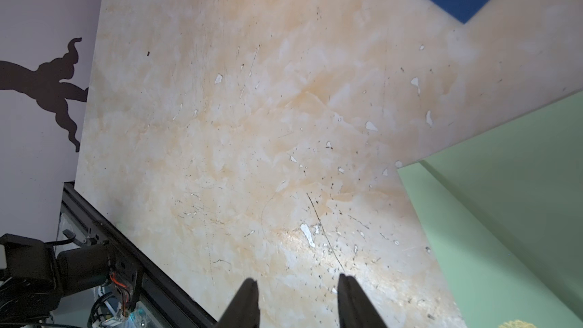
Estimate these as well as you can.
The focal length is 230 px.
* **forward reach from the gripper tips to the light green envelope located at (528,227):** 4.3 cm.
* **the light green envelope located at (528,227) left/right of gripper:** Right.
